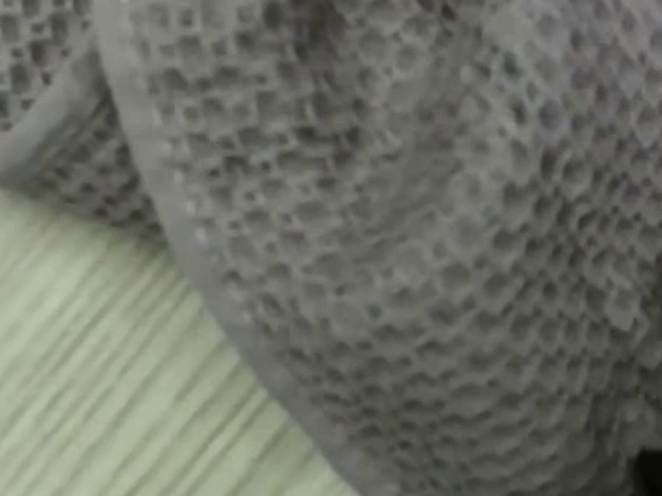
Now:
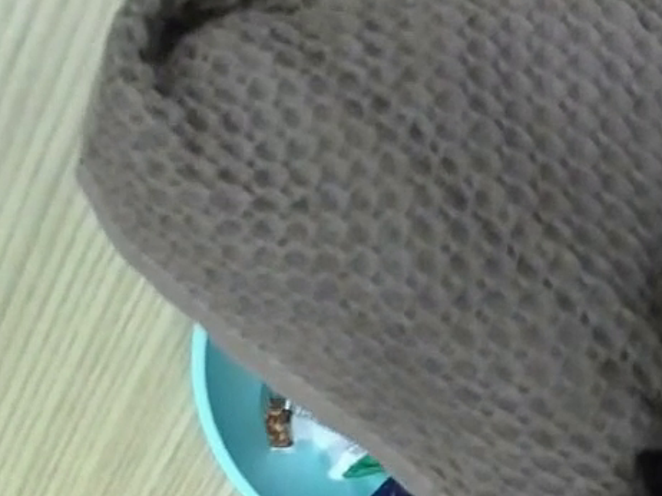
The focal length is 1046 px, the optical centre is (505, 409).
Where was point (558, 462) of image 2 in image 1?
moved
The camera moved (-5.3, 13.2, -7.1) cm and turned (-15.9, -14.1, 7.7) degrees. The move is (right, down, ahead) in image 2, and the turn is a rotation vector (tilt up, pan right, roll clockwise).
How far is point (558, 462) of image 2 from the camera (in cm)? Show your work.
Match in image 1: it moved, so can't triangulate
Depth by eye ≈ 16.3 cm
